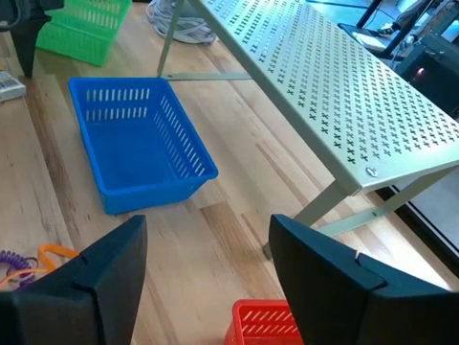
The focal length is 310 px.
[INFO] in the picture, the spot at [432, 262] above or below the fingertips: Below.
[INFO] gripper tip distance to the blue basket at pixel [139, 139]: 27.8 centimetres.
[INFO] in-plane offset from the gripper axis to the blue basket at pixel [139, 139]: 6.7 centimetres left, 3.9 centimetres down.
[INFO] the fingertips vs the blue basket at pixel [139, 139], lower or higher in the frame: Lower.
